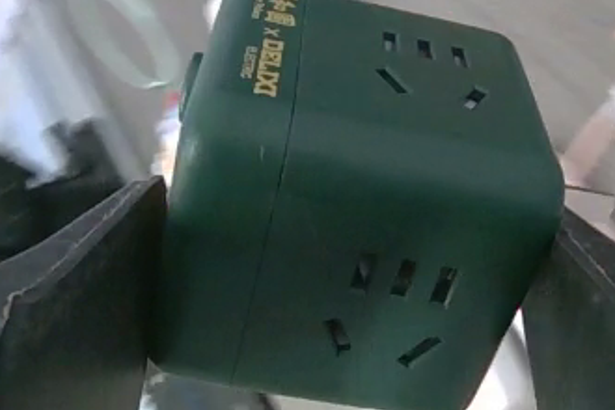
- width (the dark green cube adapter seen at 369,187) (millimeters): 55
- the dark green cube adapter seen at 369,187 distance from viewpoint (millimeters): 114
